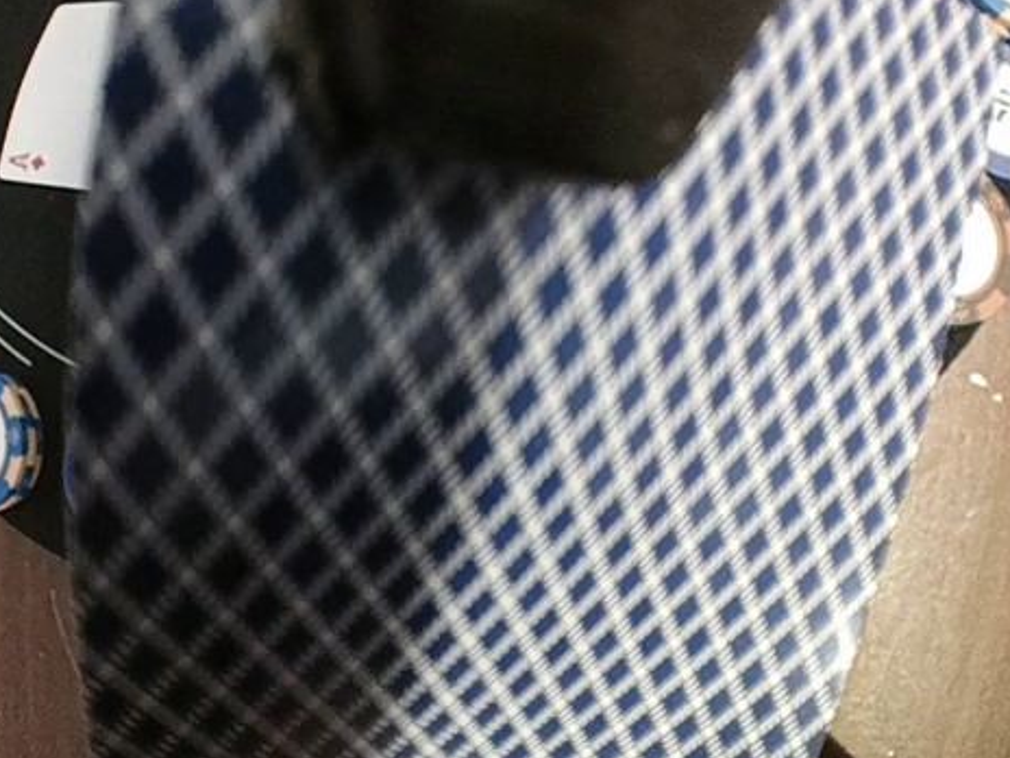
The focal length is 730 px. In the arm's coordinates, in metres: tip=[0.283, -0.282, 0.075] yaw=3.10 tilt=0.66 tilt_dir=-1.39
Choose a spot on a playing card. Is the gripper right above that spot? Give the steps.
Playing card: pixel (48, 149)
Spot straight below the gripper: (531, 589)
Gap right in the image ≈ -0.143 m
Gap up in the image ≈ 0.115 m
Image right, in the arm's axes = (cos(yaw), sin(yaw)) = (cos(3.10), sin(3.10)) = (-0.999, 0.042)
Image up, in the arm's axes = (-sin(yaw), cos(yaw)) = (-0.042, -0.999)
Move = gap right · image right + gap up · image up = -0.143 · (-0.999, 0.042) + 0.115 · (-0.042, -0.999) = (0.138, -0.121) m
Goal = tip + move = (0.283, -0.282) + (0.138, -0.121) = (0.421, -0.403) m
Distance to move = √(0.138² + (-0.121)²) = 0.184 m
Lined up (within 0.02 m)? 0.184 ≥ 0.02, so no
